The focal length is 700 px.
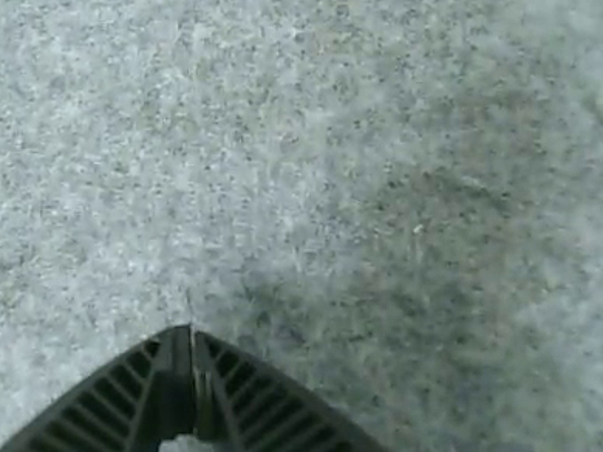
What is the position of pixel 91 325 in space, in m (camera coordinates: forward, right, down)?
(0.161, -0.050, 0.024)

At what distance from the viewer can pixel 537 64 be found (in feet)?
0.600

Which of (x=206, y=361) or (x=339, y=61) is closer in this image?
(x=206, y=361)

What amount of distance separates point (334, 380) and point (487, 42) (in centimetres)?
9.5

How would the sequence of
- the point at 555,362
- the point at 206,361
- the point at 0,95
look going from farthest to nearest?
1. the point at 0,95
2. the point at 555,362
3. the point at 206,361

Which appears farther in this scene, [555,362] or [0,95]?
[0,95]

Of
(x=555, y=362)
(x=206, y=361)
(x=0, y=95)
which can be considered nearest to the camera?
(x=206, y=361)

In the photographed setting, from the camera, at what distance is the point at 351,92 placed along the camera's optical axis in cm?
18.0

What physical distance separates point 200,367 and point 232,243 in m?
0.053

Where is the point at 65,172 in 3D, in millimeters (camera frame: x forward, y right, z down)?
(174, -60, -14)

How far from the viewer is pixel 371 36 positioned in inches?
7.30

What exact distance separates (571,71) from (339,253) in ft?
0.245

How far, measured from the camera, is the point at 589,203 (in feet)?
0.563

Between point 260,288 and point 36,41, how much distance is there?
93 mm

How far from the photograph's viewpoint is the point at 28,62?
18.3 cm

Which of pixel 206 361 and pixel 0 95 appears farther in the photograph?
pixel 0 95

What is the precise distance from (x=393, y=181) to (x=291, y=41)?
4.7 centimetres

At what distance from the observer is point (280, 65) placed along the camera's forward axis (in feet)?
0.599

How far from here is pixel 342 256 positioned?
167 mm

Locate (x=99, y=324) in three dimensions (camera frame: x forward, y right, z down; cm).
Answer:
(16.2, -4.8, 2.3)

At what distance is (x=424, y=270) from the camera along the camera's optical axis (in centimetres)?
16.6

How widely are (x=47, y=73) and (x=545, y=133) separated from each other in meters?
0.128

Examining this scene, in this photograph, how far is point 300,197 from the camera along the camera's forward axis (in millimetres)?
172
